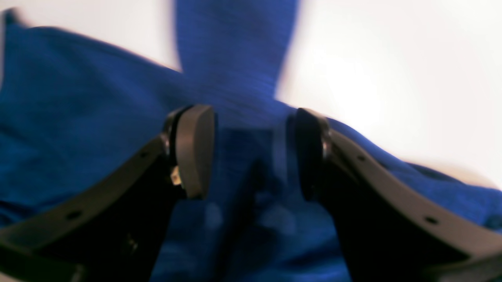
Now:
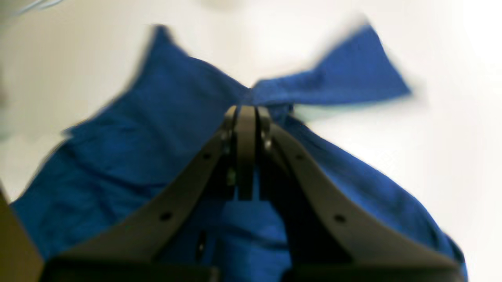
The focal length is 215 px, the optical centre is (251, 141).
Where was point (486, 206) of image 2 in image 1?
[475, 114]
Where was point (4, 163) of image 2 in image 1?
out of view
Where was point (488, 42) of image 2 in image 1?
out of view
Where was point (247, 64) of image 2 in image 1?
[113, 12]
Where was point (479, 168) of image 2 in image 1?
[455, 59]
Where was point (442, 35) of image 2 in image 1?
out of view
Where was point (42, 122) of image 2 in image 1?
out of view
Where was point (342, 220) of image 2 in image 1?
on the gripper
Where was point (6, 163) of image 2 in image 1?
out of view
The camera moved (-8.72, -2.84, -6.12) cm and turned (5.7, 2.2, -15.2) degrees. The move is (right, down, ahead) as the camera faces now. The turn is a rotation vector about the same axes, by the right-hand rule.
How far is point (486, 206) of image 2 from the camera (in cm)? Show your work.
Same point in image 1: (475, 114)
Lens distortion: too large to triangulate
Estimated depth ≈ 19.4 cm
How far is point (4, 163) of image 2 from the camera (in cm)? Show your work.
Same point in image 1: out of view, so can't triangulate
Estimated depth ≈ 27.2 cm
